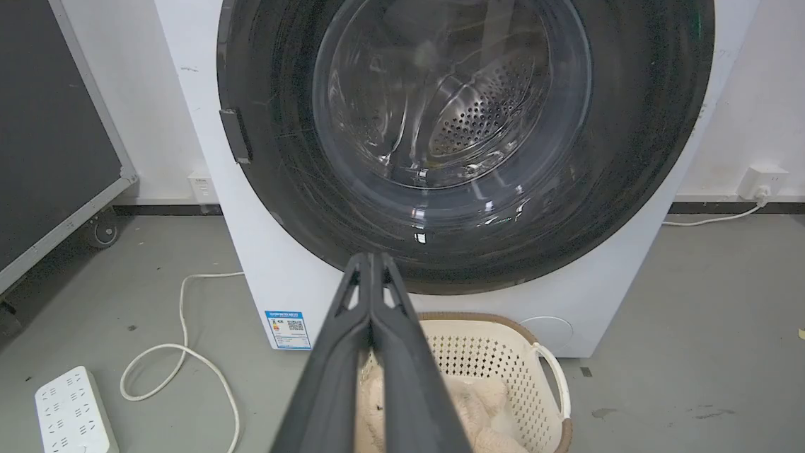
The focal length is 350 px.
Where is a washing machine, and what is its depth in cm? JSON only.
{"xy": [457, 132], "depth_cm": 44.4}
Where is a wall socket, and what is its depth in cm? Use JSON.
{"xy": [765, 175], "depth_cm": 94.0}
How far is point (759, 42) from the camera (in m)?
0.766
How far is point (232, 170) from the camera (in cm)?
45.4
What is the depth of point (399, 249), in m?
0.471
